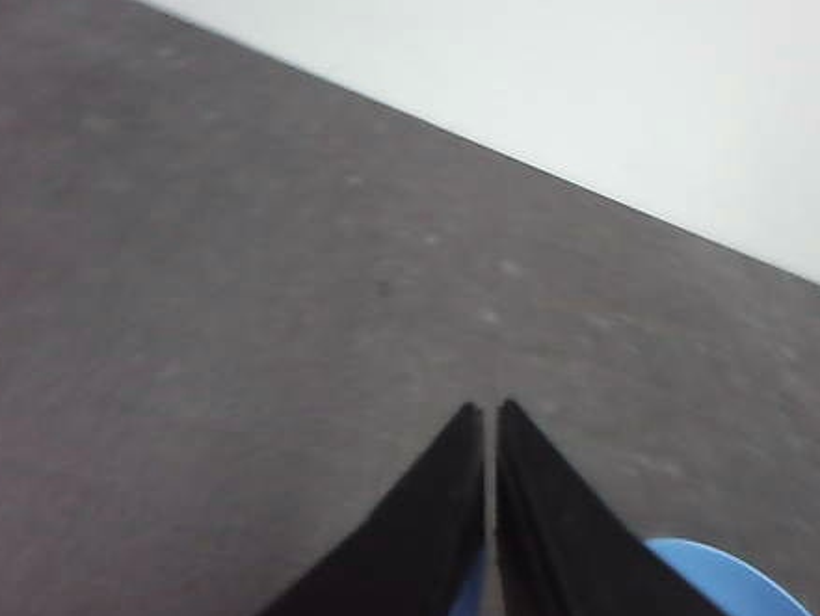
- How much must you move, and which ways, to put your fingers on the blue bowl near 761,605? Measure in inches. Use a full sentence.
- Using the gripper's own axes, the move from the fingertips to the blue bowl near 761,605 is 4.9in right, 9.1in down and 7.9in forward.
